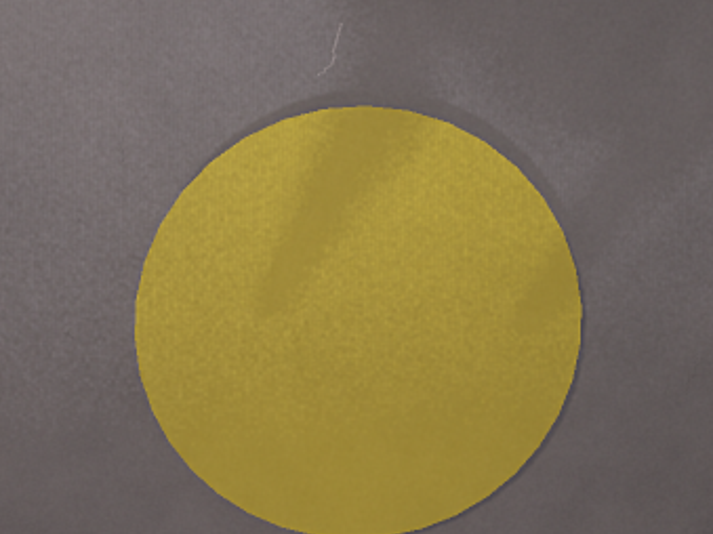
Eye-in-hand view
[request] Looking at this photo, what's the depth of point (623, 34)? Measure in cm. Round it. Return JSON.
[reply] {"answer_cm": 15}
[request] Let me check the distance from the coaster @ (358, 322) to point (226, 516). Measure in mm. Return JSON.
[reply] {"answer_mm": 62}
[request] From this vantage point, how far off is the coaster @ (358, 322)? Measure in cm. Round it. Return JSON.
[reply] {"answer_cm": 15}
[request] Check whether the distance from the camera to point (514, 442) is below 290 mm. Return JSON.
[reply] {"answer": true}
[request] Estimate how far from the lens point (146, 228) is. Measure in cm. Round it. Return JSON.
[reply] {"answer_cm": 15}
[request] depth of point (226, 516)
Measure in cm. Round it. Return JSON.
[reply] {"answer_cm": 16}
